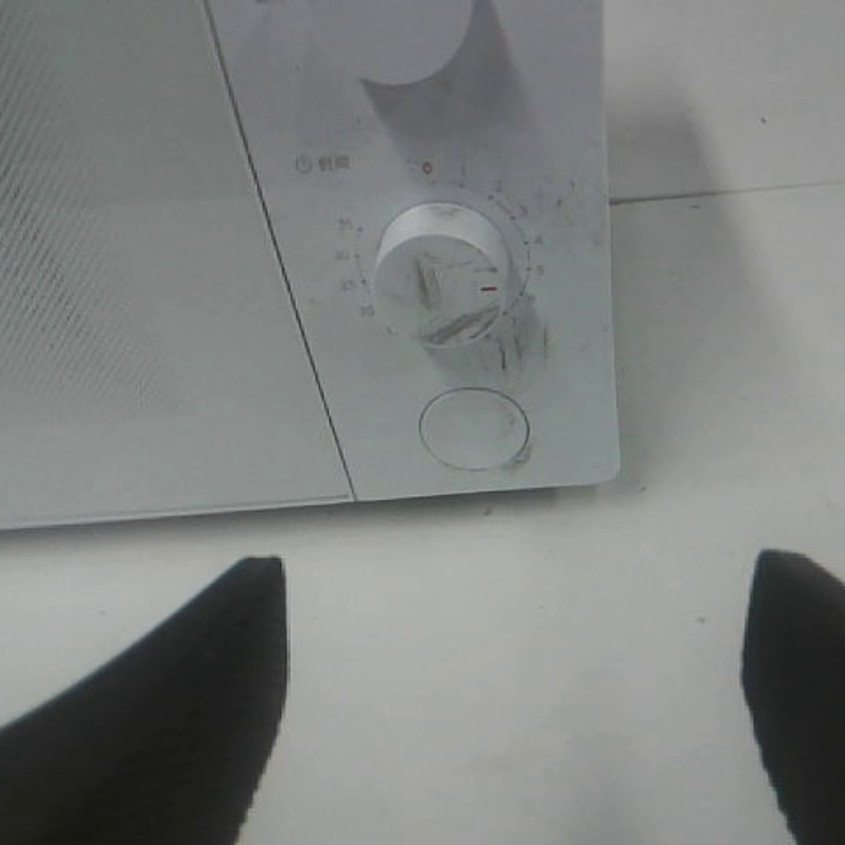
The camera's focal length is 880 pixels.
### How far do the fingertips need to slide left or right to match up with the round button at pixel (474, 430)? Roughly is fine.
left by 0.01 m

### How far off is the microwave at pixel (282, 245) from whoever took this picture? Roughly is fine.
0.25 m

### Is the microwave left or right of the gripper, and by how much? Roughly is fine.
left by 0.06 m

### Work out how far the gripper fingertips are from the dial at pixel (442, 286). Roughly is fine.
0.13 m

### fingertips to the round button at pixel (474, 430), forward component along the gripper's pointing direction only? Roughly is fine.
0.17 m

### Estimate the vertical offset, in the gripper frame, from the end-effector axis to the microwave. Roughly is fine.
up by 0.02 m

